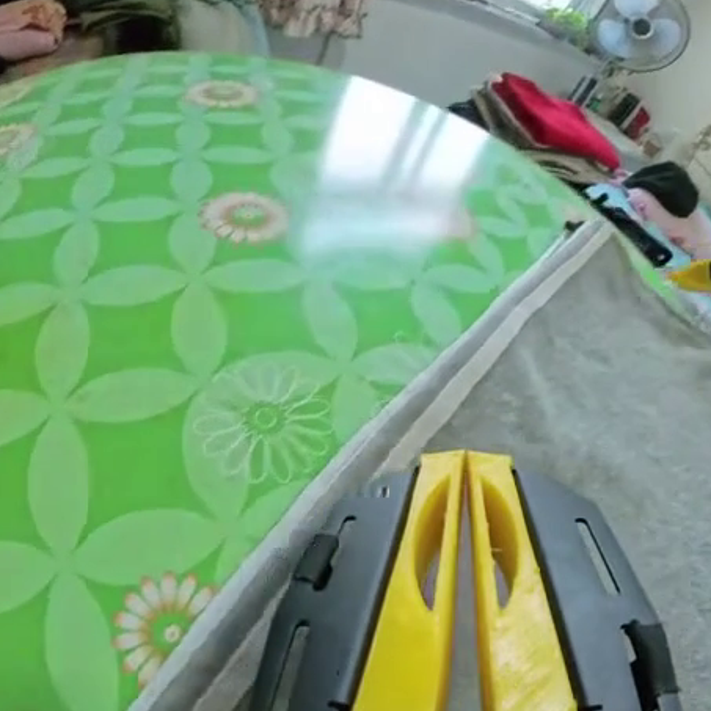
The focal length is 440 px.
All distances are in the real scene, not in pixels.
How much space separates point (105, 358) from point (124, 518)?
0.11 metres

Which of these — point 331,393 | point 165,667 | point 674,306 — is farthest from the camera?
point 674,306

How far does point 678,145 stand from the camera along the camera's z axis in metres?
2.40

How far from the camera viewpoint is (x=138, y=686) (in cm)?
16.6

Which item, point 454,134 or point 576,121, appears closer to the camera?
point 454,134

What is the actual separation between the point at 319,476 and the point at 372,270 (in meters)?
0.20

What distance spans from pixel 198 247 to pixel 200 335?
0.309 ft

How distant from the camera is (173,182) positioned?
407 mm

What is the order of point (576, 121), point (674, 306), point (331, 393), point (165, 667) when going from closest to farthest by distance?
point (165, 667) < point (331, 393) < point (674, 306) < point (576, 121)

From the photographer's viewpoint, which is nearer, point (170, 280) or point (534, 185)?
point (170, 280)

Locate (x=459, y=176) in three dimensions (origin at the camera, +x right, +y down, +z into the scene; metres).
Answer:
(0.124, -0.238, 0.553)

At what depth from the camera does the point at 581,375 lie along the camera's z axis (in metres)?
0.37

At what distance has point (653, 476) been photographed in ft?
1.05

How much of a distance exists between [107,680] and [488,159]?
717 mm

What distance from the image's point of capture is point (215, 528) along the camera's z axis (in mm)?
227

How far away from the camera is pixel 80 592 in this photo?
189 mm

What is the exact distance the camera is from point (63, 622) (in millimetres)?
177

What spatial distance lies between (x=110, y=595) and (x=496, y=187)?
0.60m

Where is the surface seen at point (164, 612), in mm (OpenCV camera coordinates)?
(-105, 123, 193)

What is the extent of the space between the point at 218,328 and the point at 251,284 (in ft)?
0.17

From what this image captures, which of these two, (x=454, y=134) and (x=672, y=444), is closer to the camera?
(x=672, y=444)

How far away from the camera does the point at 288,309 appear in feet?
1.10

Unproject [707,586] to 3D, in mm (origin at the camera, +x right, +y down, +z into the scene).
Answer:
(305, 188, 262)
